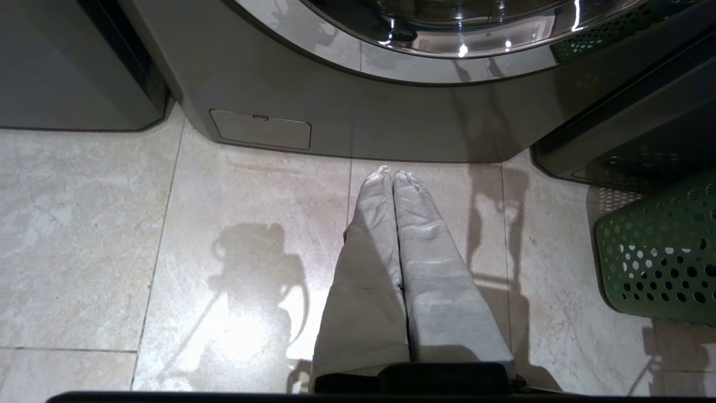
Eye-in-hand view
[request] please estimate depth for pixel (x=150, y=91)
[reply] 62.9cm
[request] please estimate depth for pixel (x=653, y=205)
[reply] 64.3cm
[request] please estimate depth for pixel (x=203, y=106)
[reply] 56.9cm
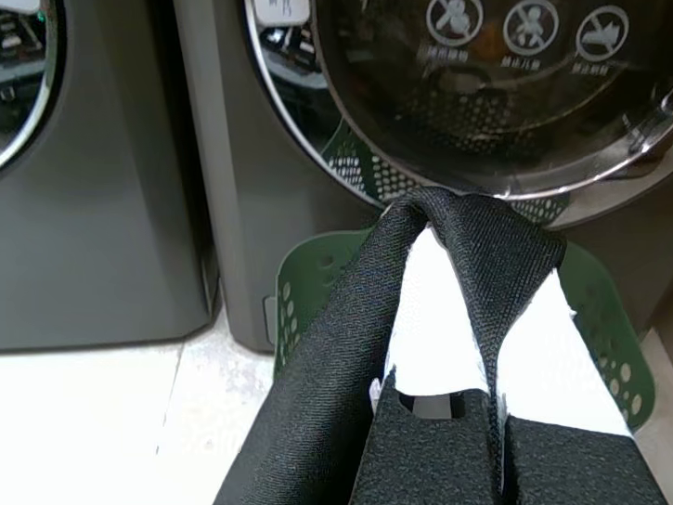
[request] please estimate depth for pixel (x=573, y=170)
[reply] 66.4cm
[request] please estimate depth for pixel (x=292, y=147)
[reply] 67.3cm
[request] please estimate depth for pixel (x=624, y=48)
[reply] 57.8cm
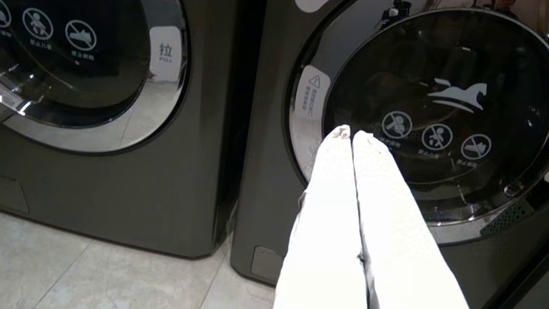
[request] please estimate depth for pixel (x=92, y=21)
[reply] 72.7cm
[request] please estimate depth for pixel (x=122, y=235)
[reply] 104.6cm
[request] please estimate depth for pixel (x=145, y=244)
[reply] 105.4cm
